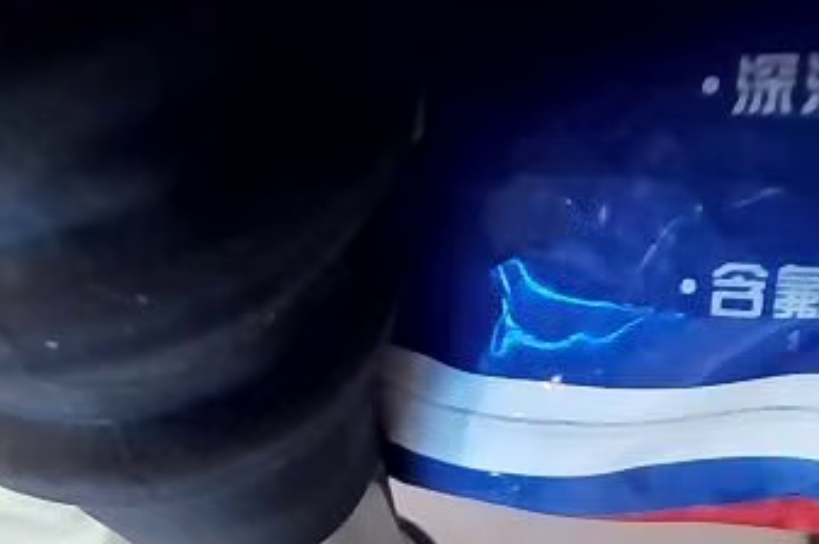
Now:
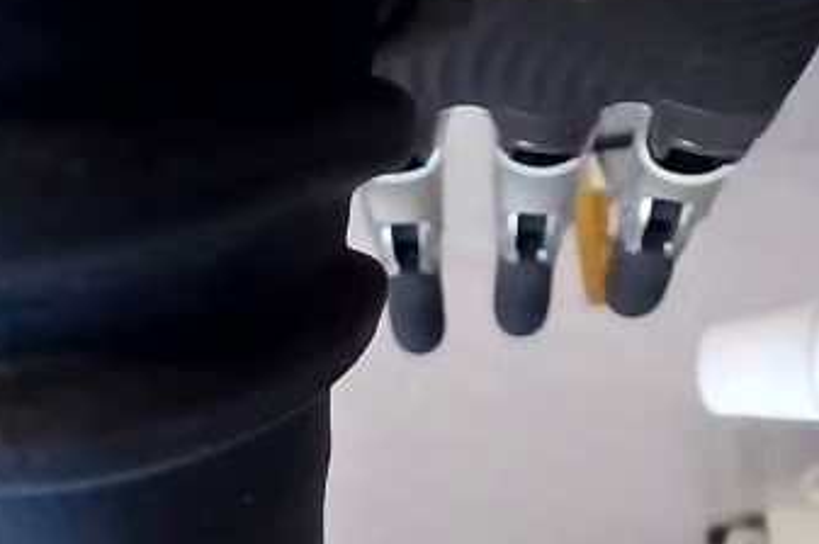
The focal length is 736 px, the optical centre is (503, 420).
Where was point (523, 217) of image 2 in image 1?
moved
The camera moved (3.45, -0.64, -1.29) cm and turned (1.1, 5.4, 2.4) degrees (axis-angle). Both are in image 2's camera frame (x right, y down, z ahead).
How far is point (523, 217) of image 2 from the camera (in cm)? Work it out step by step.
Match in image 1: it moved, so can't triangulate
Depth by eye ~ 16.4 cm
